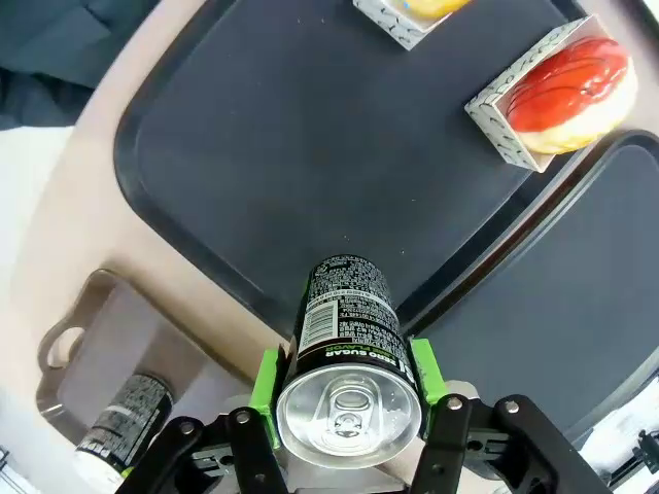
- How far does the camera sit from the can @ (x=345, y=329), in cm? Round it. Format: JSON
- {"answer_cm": 13}
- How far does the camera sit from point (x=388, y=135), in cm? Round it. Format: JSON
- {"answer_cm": 24}
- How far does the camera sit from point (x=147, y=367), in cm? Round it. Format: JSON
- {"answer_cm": 31}
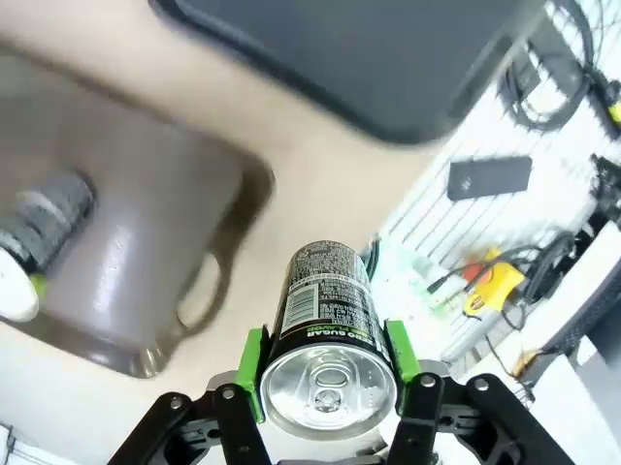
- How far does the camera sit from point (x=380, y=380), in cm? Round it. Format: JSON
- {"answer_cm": 12}
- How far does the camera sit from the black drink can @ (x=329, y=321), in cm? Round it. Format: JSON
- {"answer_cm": 13}
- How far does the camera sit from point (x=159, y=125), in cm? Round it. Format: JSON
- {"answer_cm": 22}
